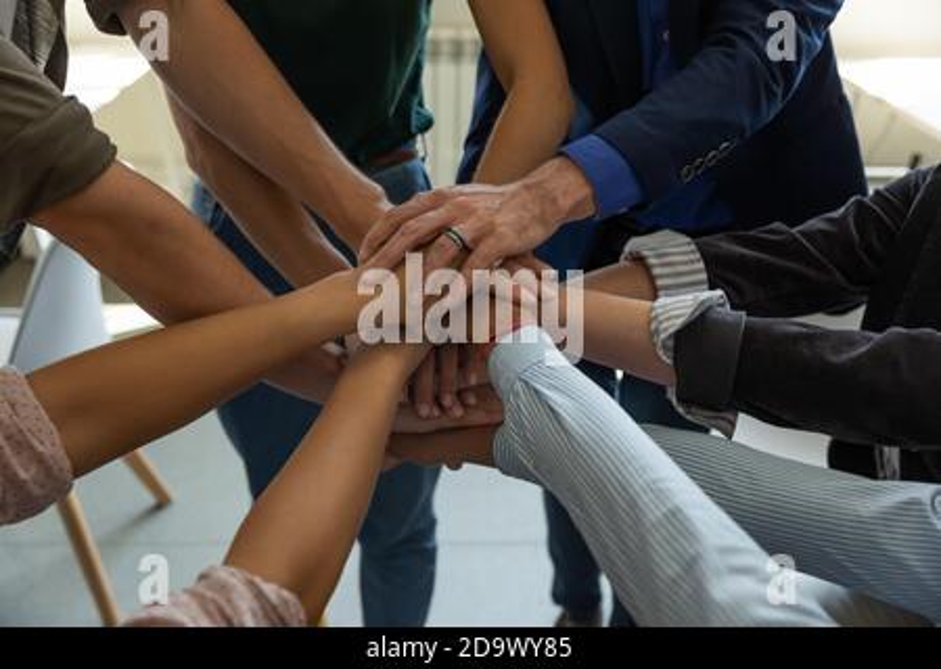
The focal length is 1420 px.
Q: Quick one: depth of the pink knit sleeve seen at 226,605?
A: Its depth is about 91.7 centimetres.
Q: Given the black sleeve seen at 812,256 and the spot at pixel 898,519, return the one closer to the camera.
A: It looks like the spot at pixel 898,519 is nearer.
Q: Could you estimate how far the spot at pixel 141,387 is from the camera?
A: Roughly 113.3 centimetres from the viewpoint.
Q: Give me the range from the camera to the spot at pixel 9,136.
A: Looks like 103.2 centimetres.
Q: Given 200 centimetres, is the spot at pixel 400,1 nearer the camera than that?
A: Yes
